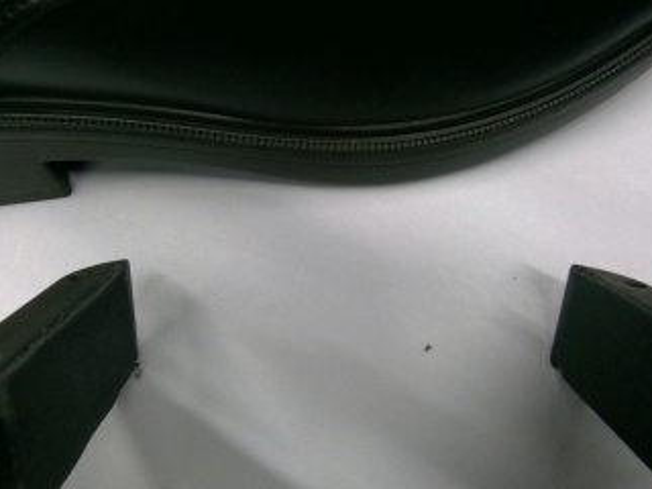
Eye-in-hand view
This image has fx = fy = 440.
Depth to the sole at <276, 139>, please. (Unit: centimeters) 12.8 centimeters
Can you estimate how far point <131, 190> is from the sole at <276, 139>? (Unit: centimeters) 5.8 centimeters
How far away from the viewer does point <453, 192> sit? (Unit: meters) 0.156 meters
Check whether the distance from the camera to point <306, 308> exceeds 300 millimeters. no
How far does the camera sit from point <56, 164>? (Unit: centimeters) 13.4 centimeters
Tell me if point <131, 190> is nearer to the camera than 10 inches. yes
